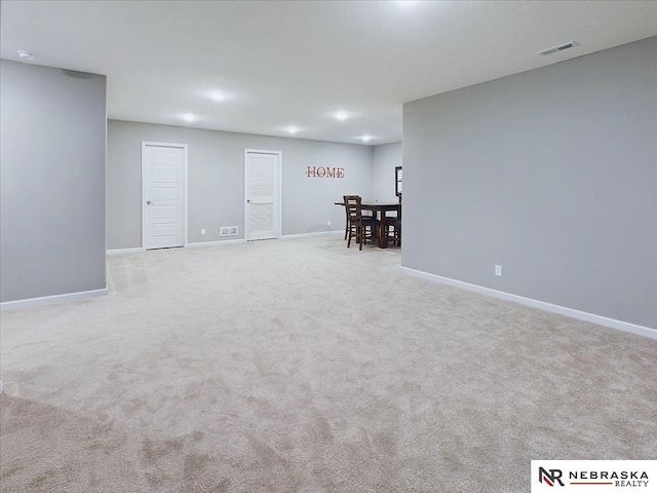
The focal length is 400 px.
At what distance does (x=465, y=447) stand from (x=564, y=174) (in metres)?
3.02

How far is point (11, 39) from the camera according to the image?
3.34 metres

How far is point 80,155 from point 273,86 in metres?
2.28

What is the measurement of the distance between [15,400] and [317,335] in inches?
76.3

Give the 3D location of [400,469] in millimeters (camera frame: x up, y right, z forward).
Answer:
(-926, 300, 1638)

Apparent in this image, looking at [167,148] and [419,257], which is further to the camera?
[167,148]

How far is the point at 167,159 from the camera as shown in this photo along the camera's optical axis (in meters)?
7.73

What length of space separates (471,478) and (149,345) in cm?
239

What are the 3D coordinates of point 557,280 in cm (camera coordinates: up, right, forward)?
(-34, 224, 386)

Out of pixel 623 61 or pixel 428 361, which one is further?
pixel 623 61

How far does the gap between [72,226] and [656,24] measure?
18.0 ft

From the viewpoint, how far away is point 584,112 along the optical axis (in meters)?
3.59

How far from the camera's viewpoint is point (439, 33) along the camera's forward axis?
316 centimetres

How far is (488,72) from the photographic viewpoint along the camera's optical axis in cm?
413

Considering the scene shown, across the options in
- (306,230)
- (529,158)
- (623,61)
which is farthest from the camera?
(306,230)

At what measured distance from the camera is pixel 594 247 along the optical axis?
357 centimetres

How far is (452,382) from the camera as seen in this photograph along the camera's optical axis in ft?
7.91

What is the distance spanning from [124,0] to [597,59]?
3836 millimetres

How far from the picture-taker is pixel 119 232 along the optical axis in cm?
732

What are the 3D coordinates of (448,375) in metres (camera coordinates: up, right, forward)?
(-0.82, 0.76, 2.51)

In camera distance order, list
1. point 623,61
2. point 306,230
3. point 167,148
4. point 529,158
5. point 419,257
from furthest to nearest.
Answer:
point 306,230 > point 167,148 > point 419,257 > point 529,158 > point 623,61

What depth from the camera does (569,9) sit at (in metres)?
2.73
